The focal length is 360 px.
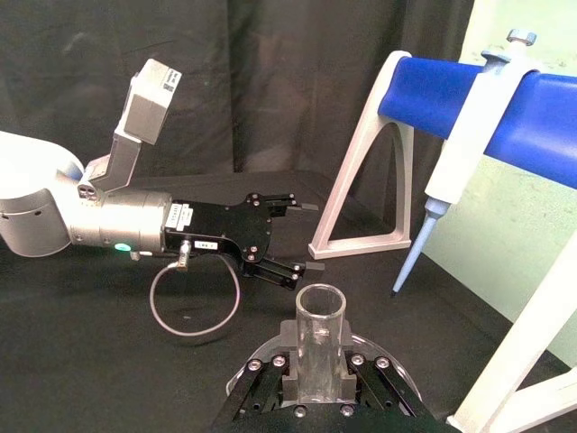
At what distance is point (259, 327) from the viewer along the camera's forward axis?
37.8 cm

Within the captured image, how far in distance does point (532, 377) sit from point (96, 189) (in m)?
0.448

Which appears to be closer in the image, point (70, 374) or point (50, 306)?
point (70, 374)

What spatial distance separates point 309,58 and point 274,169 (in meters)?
0.248

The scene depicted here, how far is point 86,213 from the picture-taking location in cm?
29.7

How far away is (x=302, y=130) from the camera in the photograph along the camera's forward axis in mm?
793

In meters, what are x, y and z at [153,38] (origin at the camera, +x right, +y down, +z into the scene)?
(-0.230, -0.306, 0.603)

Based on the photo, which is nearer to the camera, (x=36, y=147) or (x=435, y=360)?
(x=36, y=147)

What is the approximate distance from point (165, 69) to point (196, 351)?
253mm

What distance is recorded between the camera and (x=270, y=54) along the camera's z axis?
2.280 ft

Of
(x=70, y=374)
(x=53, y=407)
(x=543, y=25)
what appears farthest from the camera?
(x=543, y=25)

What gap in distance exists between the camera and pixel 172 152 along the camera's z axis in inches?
28.13

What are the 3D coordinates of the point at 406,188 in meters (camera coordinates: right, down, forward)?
(0.170, -0.042, 0.510)

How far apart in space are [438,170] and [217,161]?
535 millimetres

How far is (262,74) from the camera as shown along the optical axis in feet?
2.324

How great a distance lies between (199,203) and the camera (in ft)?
1.133

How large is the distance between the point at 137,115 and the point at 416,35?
0.684m

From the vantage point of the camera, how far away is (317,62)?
2.385ft

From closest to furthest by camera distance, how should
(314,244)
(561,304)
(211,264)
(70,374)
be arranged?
(561,304)
(70,374)
(211,264)
(314,244)

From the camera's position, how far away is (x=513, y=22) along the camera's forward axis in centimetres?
65.9

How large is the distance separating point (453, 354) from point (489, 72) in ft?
0.918

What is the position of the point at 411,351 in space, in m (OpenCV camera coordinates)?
(0.132, 0.143, 0.376)

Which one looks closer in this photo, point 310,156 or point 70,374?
point 70,374
